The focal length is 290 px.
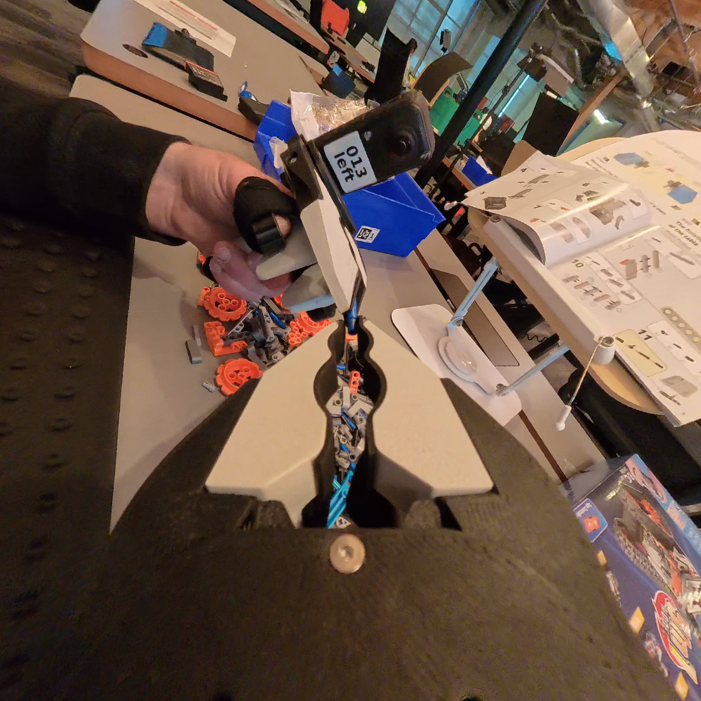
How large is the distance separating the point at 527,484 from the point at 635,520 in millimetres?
420

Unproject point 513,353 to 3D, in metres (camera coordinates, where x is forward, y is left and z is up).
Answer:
(0.587, -0.324, -0.006)

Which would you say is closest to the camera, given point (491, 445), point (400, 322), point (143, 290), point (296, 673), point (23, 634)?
point (296, 673)

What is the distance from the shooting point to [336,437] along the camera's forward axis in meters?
0.275

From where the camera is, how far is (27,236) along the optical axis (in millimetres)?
232

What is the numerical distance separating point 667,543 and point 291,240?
1.688ft

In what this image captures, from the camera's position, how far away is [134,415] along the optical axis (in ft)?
0.698

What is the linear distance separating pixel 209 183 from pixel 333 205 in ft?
0.350

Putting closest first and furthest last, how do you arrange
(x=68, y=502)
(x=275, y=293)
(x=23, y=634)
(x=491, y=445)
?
1. (x=491, y=445)
2. (x=23, y=634)
3. (x=68, y=502)
4. (x=275, y=293)

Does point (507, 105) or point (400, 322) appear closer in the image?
point (400, 322)

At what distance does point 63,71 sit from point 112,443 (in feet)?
8.829

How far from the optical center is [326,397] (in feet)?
0.334

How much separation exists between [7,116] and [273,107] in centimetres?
37.3

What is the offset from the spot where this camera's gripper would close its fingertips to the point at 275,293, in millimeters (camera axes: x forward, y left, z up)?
(80, 60, 30)

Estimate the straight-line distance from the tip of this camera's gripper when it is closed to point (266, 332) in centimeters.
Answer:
17.1

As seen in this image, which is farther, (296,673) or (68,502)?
(68,502)

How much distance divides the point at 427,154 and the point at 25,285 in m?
0.304

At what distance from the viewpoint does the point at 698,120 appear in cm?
486.0

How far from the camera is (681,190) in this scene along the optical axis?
334 millimetres

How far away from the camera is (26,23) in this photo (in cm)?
181.5

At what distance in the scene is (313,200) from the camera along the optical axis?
0.158m

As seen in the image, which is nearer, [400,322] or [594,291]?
[594,291]

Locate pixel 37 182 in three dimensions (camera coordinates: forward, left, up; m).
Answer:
(0.219, 0.233, 0.125)

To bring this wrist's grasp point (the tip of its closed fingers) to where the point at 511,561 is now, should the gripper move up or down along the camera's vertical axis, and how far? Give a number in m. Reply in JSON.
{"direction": "down", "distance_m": 0.050}

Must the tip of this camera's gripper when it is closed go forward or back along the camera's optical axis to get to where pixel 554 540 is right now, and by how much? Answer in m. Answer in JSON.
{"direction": "back", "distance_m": 0.097}

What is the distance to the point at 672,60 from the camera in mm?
4586

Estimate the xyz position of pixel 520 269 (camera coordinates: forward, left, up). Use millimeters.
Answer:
(340, -197, 94)
